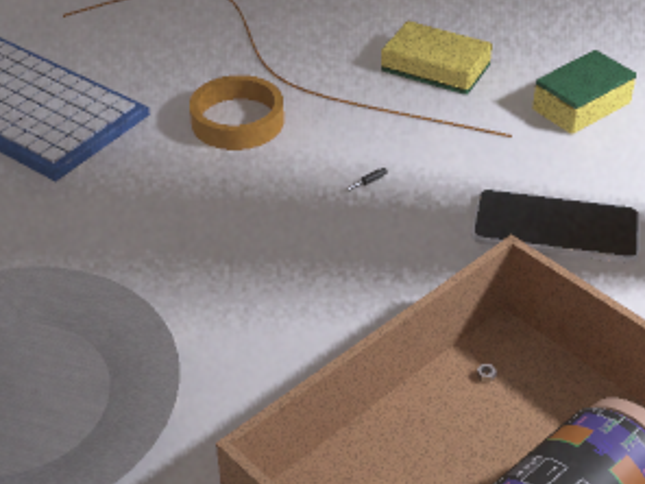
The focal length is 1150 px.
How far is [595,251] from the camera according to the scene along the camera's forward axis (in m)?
0.995

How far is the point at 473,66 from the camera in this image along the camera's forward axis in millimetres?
1171

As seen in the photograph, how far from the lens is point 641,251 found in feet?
3.303

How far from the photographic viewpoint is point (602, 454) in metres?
0.736

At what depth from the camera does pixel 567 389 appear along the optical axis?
2.918 ft

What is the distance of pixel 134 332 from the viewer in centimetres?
92.5

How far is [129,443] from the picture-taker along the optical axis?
2.760 ft

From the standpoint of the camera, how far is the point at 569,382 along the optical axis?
2.934ft
